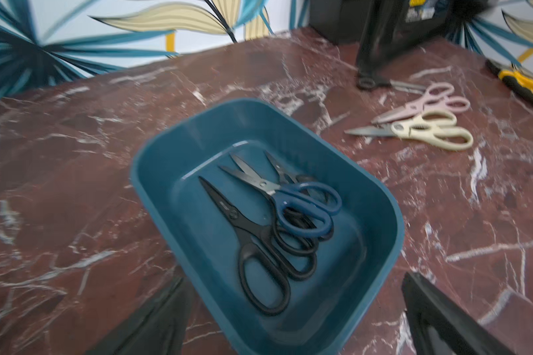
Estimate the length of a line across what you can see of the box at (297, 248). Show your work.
Actual size ≈ 25.0 cm
Opposite edges: (208, 110), (352, 333)
Apparent size = √((352 - 208)² + (333 - 110)²) = 265 px
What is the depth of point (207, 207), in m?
0.255
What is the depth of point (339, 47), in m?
0.544
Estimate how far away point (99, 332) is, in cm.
18.4
